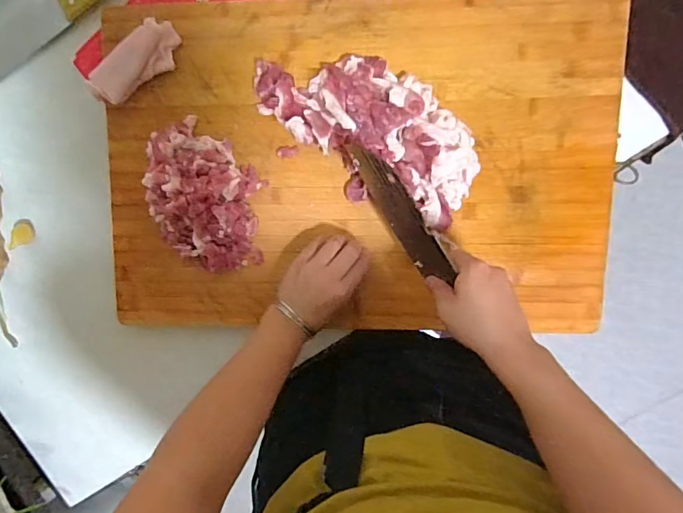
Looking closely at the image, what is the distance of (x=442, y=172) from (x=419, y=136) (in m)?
0.046

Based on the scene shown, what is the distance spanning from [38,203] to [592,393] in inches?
52.95

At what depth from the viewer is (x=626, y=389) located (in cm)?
129.8

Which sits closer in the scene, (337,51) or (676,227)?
(337,51)

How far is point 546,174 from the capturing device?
55.3 cm

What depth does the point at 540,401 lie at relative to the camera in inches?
15.45

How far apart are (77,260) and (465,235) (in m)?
0.488

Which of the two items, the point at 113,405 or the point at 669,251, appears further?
the point at 669,251

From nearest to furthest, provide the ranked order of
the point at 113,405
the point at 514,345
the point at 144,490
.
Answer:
the point at 144,490 < the point at 514,345 < the point at 113,405

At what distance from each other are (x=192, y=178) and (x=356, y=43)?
233 millimetres

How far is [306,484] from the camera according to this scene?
415 mm

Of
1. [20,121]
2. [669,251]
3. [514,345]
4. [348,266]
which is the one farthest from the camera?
[669,251]

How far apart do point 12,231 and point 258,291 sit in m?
0.320

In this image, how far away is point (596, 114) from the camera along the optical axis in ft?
1.801

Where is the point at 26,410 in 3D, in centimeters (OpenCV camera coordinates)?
(-43.6, 21.3, 59.9)

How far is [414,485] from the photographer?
1.276 feet

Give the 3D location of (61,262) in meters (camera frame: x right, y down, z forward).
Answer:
(-0.370, 0.008, 0.586)

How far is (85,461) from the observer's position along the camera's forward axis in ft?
2.006

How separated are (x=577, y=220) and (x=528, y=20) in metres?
0.221

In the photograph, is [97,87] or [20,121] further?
[20,121]

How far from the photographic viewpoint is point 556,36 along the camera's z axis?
54.5 cm

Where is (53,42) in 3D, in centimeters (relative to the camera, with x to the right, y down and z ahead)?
(-35.0, -25.9, 55.1)

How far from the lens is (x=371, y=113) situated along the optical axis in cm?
51.6
